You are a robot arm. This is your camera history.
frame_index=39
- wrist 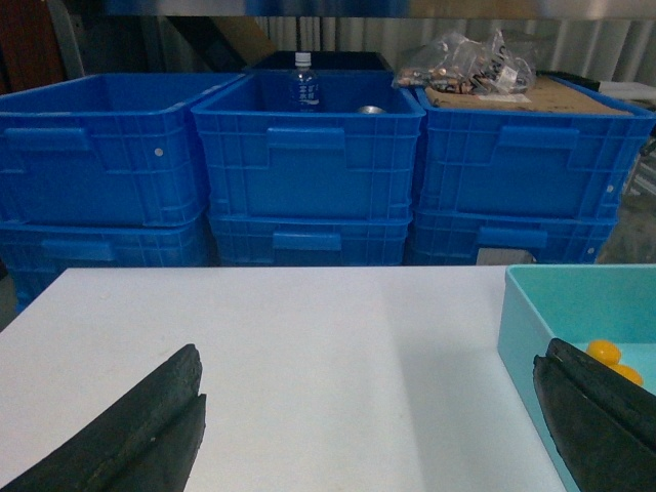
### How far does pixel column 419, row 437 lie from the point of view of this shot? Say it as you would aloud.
Three hundred sixty-three millimetres.

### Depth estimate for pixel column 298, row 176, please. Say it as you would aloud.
Five hundred ninety millimetres.

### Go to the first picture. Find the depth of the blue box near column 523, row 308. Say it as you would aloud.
Three hundred seventy-seven millimetres.

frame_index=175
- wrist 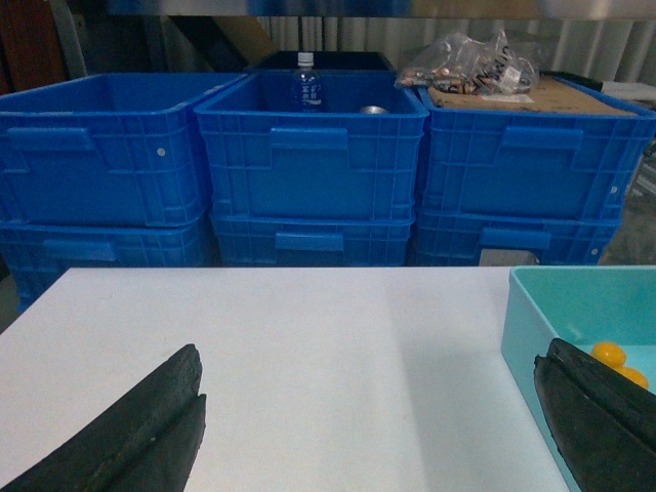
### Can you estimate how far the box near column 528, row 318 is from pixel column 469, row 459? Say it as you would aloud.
One hundred thirty-two millimetres.

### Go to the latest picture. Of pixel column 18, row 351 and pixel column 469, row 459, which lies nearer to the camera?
Pixel column 469, row 459.

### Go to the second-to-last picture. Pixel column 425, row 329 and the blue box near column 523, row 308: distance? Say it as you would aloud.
One hundred thirty-four millimetres.

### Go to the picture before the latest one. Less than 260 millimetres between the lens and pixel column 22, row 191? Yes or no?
No.

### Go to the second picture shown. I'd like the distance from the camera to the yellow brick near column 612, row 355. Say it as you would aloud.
Three hundred sixty-six millimetres.

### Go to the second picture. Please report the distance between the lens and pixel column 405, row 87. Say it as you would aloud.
Seven hundred forty-three millimetres.

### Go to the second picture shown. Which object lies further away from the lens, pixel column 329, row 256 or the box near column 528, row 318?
Pixel column 329, row 256.

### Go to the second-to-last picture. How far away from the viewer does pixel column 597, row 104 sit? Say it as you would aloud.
Six hundred seventy-eight millimetres.

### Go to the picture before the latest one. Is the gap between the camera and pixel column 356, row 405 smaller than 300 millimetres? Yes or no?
No.

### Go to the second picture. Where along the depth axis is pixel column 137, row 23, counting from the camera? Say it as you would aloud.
One thousand seventy-two millimetres.

